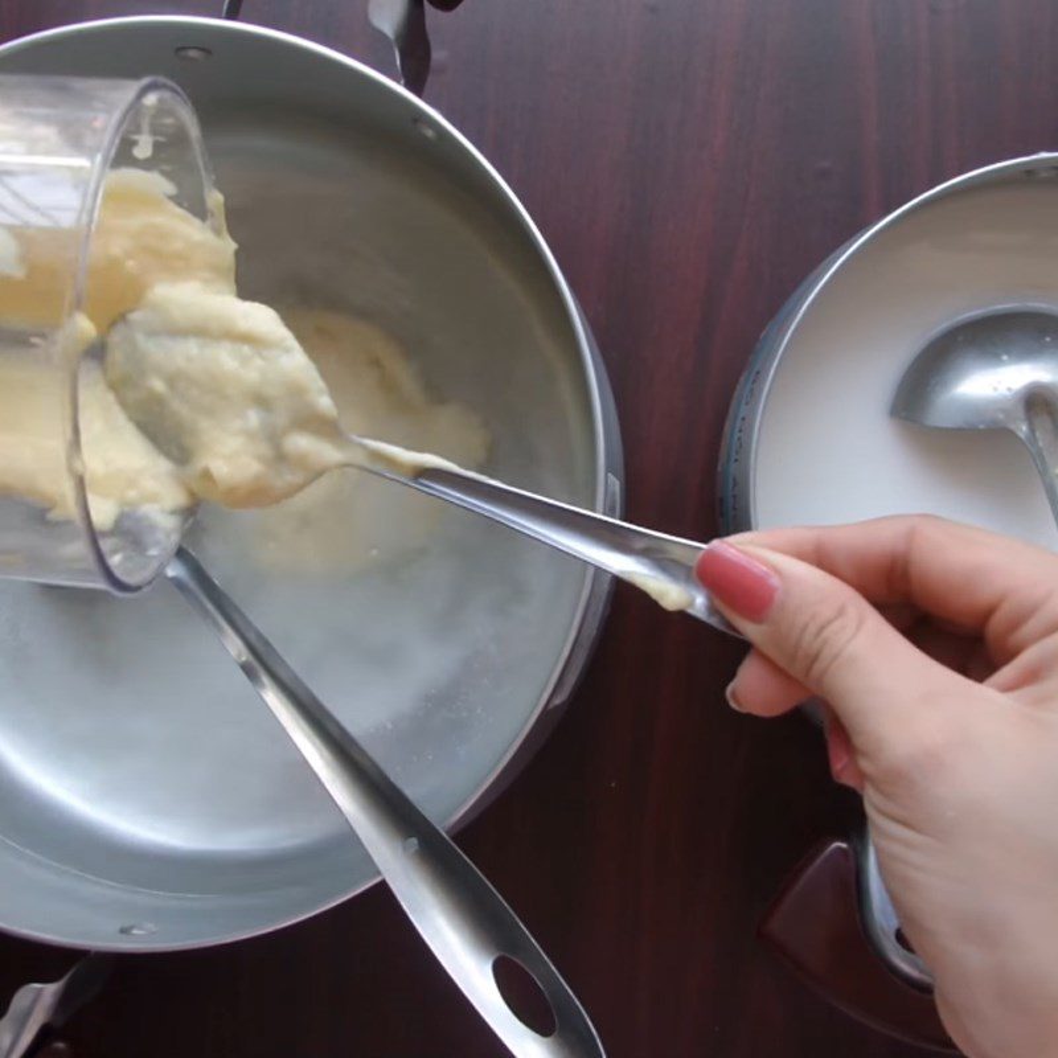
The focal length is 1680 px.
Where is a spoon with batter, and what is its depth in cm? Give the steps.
Location: (300, 437)
Endpoints: (110, 347), (724, 622)
Apparent span = √((724 − 110)² + (622 − 347)²) = 673 px
Physical span ≈ 14.5 cm
Distance from the camera = focal length × physical span / apparent span = 1680 × 14.5 / 673 = 36.2 cm
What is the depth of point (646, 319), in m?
0.431
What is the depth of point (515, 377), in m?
0.444
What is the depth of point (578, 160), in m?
0.432
